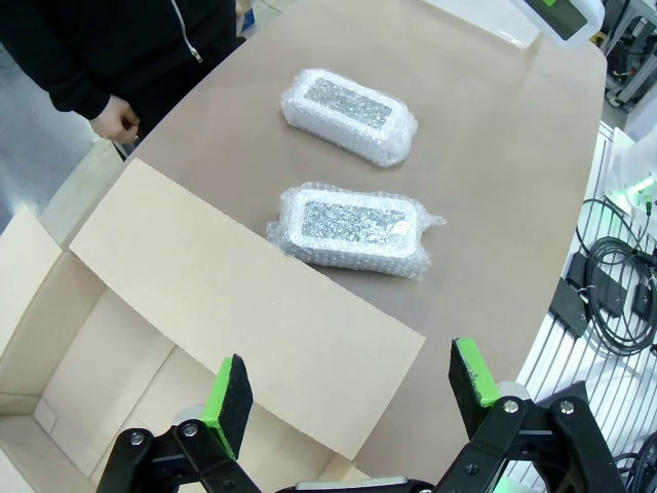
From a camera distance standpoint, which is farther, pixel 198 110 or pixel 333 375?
pixel 198 110

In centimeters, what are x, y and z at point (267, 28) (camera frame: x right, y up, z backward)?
(-10.2, 43.4, -62.0)

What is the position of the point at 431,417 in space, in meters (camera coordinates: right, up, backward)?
(0.138, -0.203, -0.419)

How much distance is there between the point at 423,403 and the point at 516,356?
15.7 centimetres

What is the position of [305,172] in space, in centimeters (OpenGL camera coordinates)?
(-2.1, 11.6, -51.5)

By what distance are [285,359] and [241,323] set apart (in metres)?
0.051

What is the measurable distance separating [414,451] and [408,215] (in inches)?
11.35

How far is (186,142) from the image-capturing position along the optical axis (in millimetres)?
507

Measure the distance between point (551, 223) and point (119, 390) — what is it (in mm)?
700

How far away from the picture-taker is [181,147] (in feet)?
1.649

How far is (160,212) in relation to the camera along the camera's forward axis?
1.132ft

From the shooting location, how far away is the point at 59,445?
0.370 m

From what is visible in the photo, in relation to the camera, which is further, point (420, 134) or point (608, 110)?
point (608, 110)

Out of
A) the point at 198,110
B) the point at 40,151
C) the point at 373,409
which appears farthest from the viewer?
the point at 40,151

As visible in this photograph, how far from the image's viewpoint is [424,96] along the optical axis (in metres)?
0.606

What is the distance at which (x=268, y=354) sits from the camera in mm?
316

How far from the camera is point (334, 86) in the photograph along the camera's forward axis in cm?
47.1

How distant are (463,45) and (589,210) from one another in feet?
1.431

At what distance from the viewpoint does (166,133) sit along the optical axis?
509 mm

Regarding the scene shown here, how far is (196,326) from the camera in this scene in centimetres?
31.7

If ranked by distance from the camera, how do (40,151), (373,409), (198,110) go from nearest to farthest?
(373,409), (198,110), (40,151)

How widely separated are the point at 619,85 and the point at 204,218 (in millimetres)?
2100

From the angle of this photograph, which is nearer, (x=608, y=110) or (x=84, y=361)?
(x=84, y=361)
